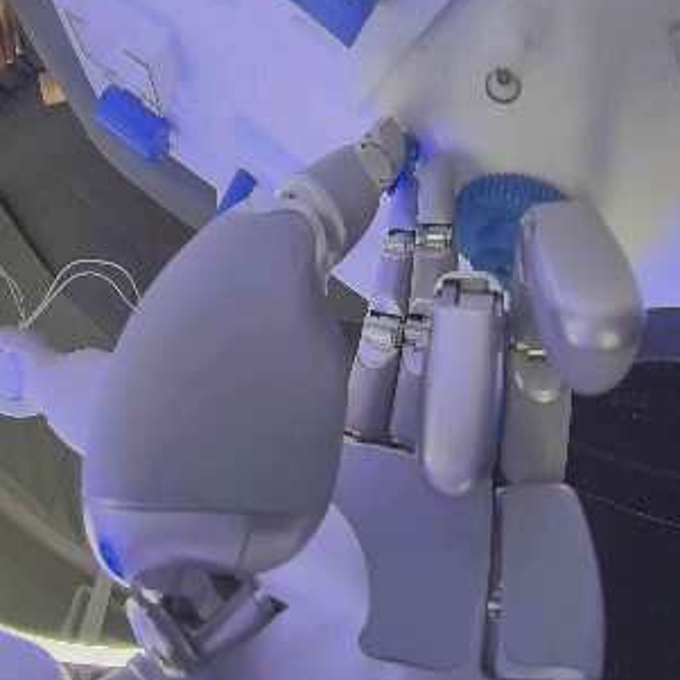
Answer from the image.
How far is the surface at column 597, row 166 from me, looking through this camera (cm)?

Looks like 7.1 cm.

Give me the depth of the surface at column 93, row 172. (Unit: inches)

I'd estimate 39.3 in.

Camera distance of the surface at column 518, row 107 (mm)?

Maybe 71 mm.

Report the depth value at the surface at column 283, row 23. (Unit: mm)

It's 82 mm away.

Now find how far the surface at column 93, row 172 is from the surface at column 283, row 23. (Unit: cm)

Looks like 148.6 cm.

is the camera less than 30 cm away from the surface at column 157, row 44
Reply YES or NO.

YES

